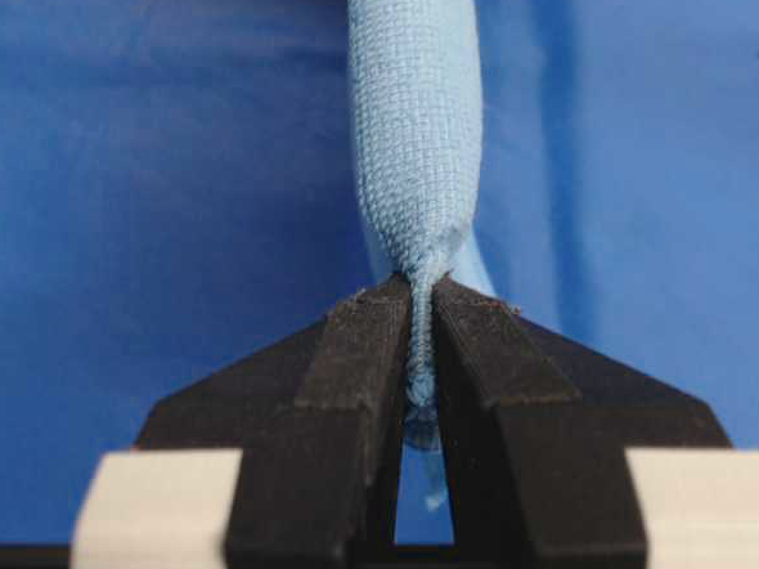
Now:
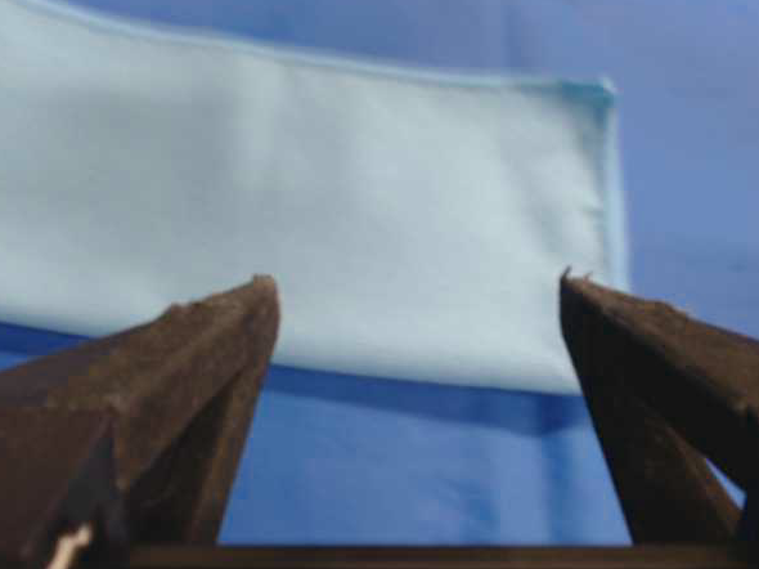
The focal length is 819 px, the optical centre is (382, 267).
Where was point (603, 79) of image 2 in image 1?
out of view
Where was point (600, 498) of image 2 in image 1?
[618, 287]
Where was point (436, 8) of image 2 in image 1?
out of view
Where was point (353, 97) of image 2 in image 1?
out of view
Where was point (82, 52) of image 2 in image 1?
out of view
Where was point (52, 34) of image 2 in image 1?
out of view
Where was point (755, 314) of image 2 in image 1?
out of view
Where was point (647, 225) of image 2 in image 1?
[668, 15]
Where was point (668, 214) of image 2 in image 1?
[690, 1]
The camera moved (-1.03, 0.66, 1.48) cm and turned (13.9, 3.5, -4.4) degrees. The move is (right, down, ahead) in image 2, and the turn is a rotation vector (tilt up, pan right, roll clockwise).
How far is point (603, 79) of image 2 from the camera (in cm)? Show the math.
Match in image 1: out of view, so can't triangulate
Depth ~ 38.2 cm
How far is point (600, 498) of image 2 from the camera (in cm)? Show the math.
Match in image 1: (618, 287)
Lens distortion: small
With the camera's turn undone = (618, 287) rotated by (-13.9, -3.5, 4.4) degrees = (562, 506)
Disparity in x = 562 - 600 = -38 px
Pixels from centre = 562 - 382 = 180 px
Depth = (focal length * move right - pixels from centre * move ahead) / disparity = (819 * (-1.03) - 180 * 1.48) / (-38) = (-843.57 - 266.4) / (-38) = -1109.97 / (-38) = 29.2 cm
